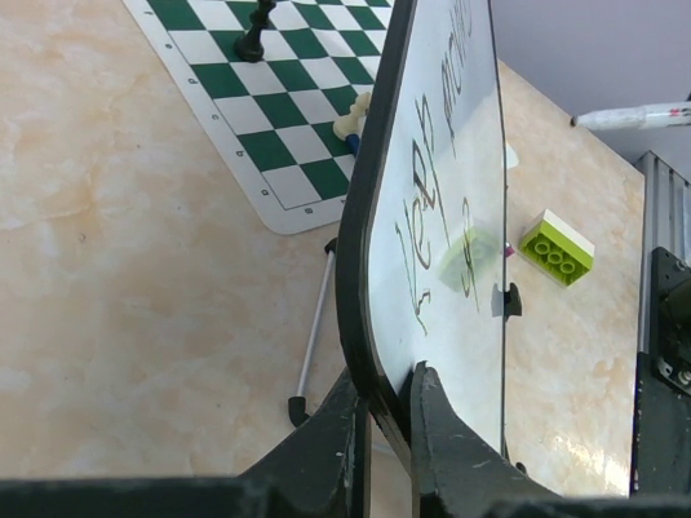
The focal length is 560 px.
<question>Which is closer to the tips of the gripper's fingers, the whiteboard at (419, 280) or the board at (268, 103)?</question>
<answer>The whiteboard</answer>
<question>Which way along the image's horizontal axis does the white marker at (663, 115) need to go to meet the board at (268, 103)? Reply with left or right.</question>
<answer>Left</answer>
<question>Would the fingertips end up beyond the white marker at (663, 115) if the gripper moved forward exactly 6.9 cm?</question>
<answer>No</answer>
